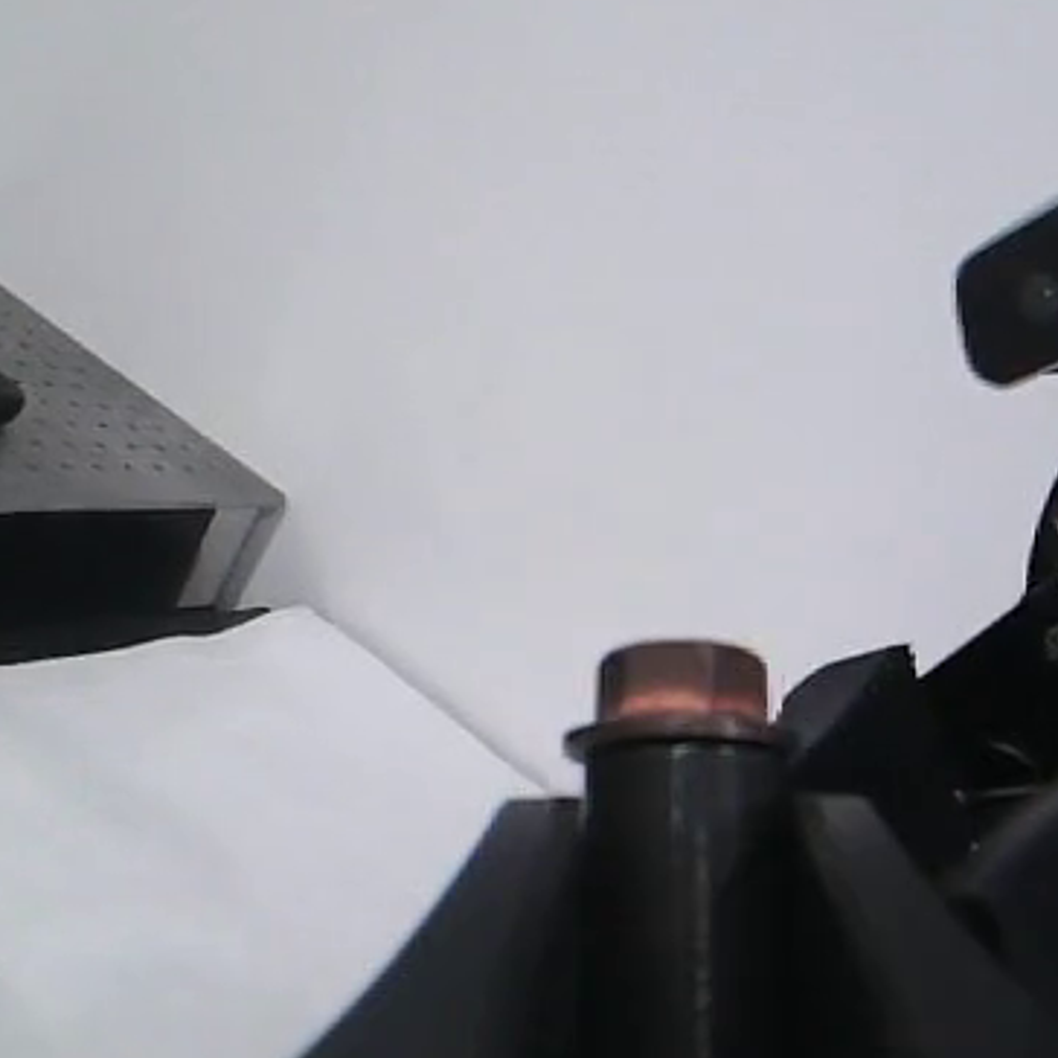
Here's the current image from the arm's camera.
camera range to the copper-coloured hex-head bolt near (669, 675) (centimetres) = 11.5
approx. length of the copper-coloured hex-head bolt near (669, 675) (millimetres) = 14
